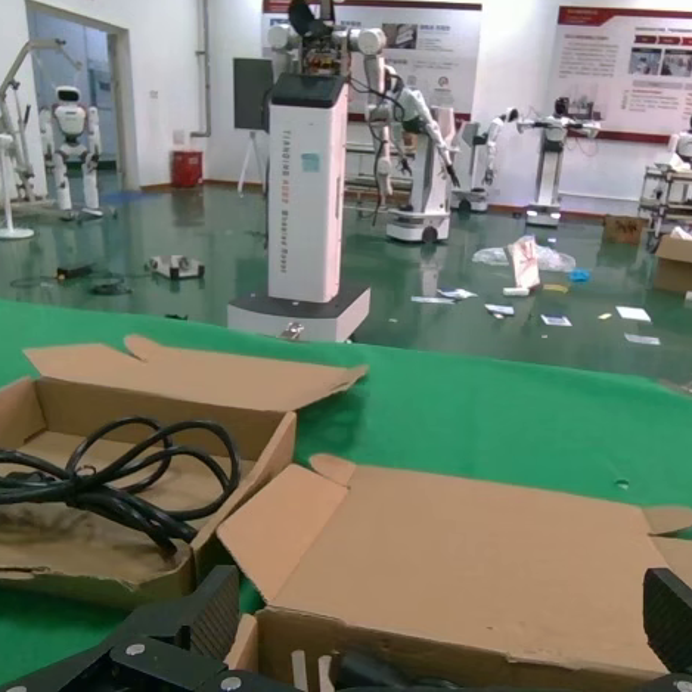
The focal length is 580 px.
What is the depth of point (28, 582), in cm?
32.2
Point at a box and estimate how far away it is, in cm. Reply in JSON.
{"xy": [50, 548], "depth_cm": 38.8}
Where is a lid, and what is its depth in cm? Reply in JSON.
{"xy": [198, 382], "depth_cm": 57.6}
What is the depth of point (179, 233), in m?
5.30
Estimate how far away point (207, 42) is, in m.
6.69
